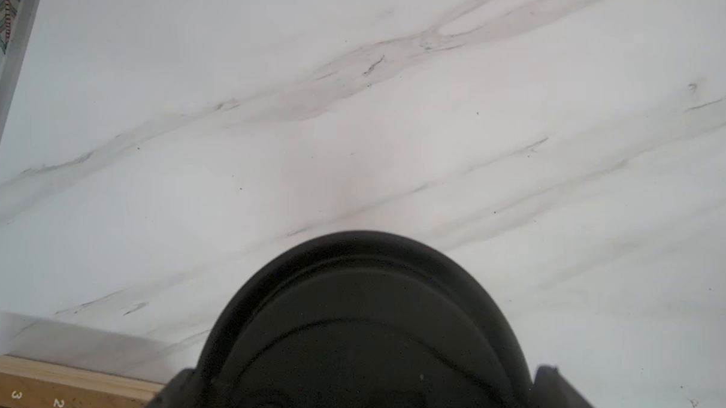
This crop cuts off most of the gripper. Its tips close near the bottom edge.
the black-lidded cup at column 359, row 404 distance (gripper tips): 0.007 meters
